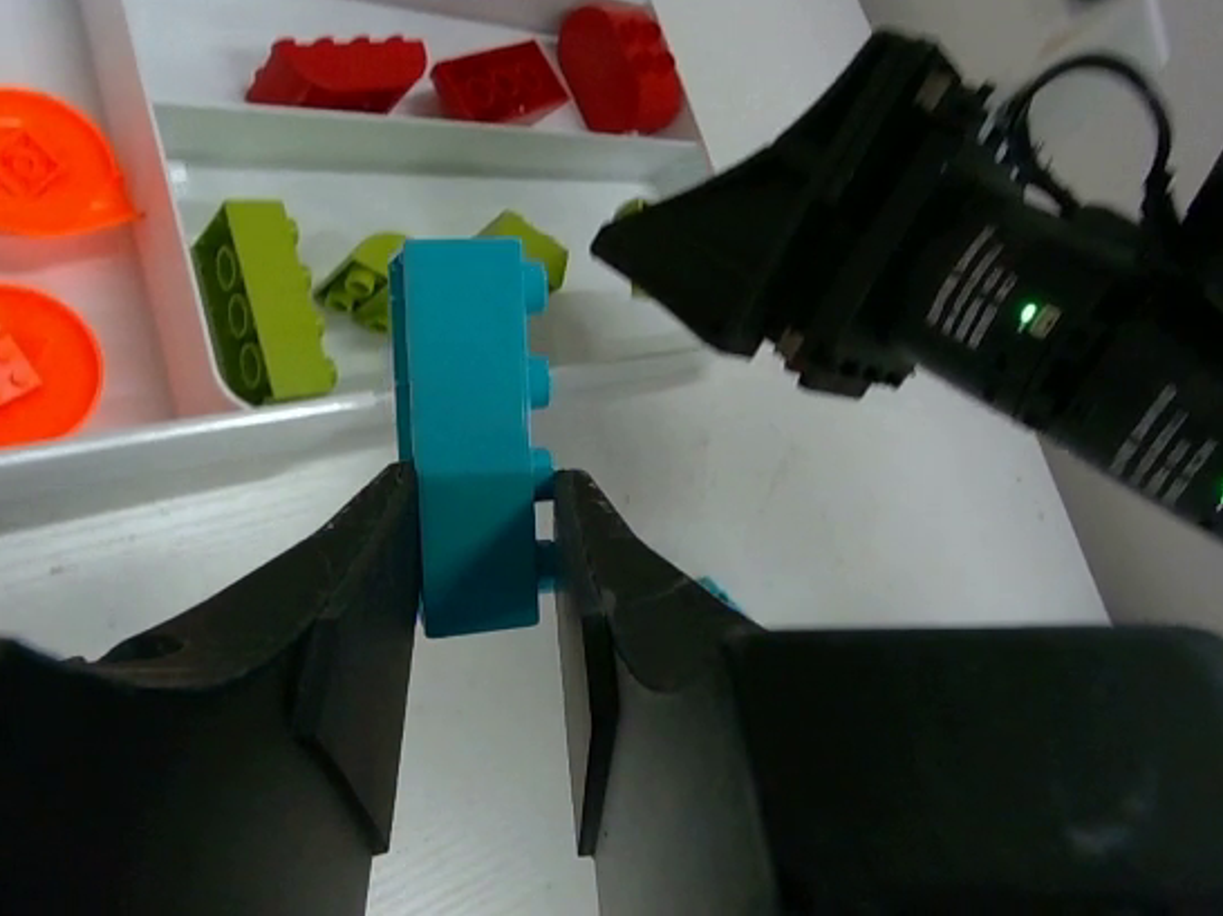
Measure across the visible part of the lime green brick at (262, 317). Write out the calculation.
Physical span ≈ 6.3 cm
Edge pixels: (231, 200), (285, 398)
Apparent span = √((285 − 231)² + (398 − 200)²) = 205 px
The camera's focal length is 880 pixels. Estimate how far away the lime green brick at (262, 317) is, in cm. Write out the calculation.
Distance = focal length × physical span ÷ apparent span = 880 × 6.3 ÷ 205 = 27.0 cm
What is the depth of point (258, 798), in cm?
5.8
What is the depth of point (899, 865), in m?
0.029
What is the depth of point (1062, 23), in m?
0.237
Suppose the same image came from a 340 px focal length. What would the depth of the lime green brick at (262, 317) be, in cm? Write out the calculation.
Distance = focal length × physical span ÷ apparent span = 340 × 6.3 ÷ 205 = 10.4 cm
